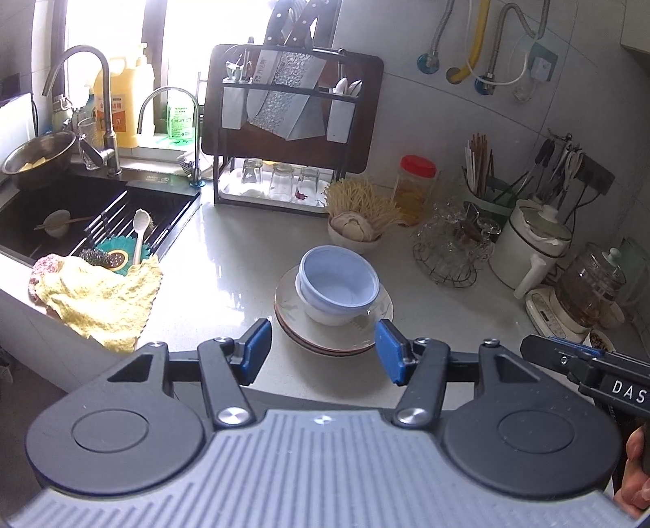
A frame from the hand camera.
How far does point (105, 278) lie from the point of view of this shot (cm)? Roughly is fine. 45 cm
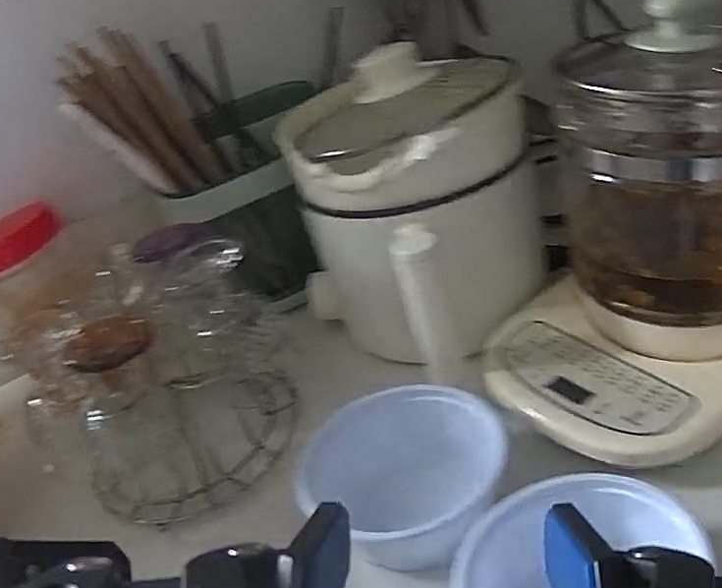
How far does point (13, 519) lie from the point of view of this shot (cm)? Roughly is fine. 51 cm
